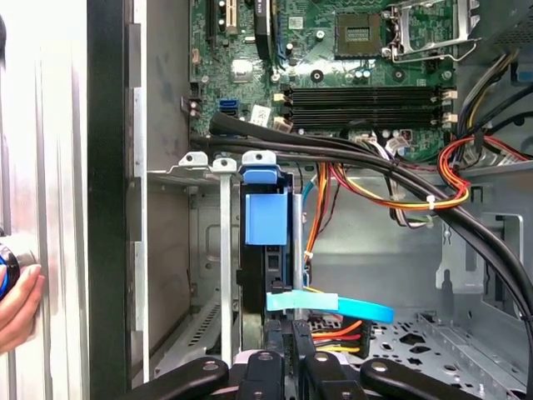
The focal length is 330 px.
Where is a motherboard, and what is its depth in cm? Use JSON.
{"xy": [304, 67], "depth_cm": 30.7}
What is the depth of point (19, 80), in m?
0.34
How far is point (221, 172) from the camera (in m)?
0.17
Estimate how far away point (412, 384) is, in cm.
9.2
